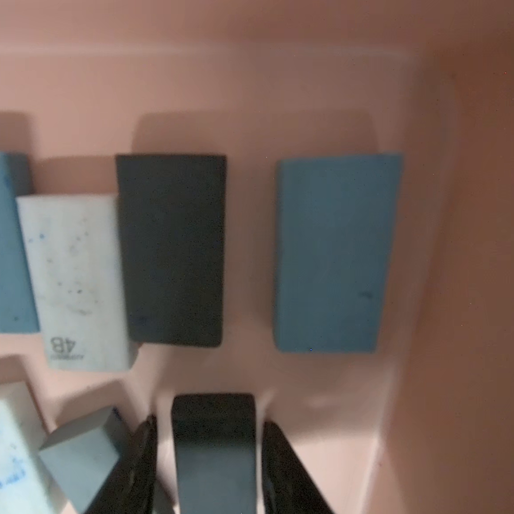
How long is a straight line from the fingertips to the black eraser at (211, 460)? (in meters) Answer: Roughly 0.009 m.
